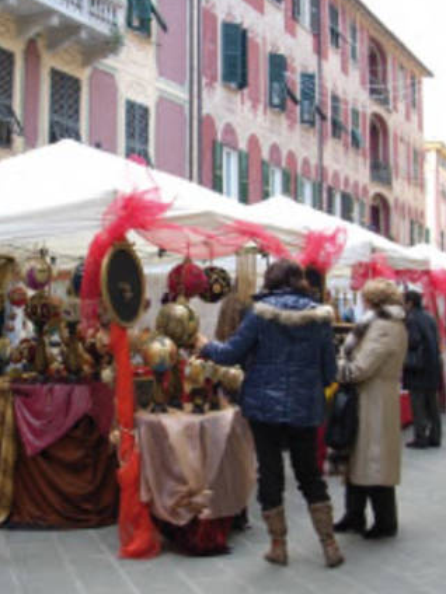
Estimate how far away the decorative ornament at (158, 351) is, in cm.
531.2
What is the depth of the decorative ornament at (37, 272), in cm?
684.4
